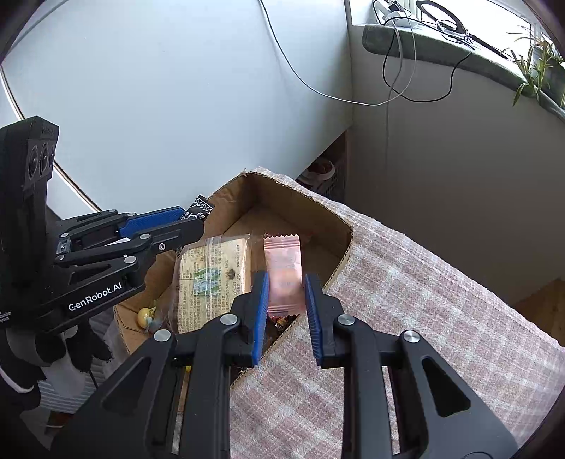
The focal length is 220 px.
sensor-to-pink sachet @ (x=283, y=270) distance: 12.7 cm
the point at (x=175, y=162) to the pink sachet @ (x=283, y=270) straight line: 22.8 cm
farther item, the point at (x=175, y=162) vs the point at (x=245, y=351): the point at (x=175, y=162)
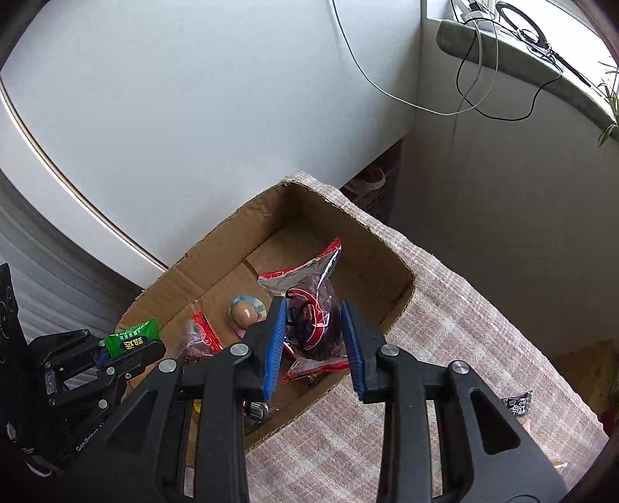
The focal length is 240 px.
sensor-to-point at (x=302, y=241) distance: 26.9 cm
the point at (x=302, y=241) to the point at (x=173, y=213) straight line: 15.3 cm
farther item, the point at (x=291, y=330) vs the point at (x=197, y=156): the point at (x=197, y=156)
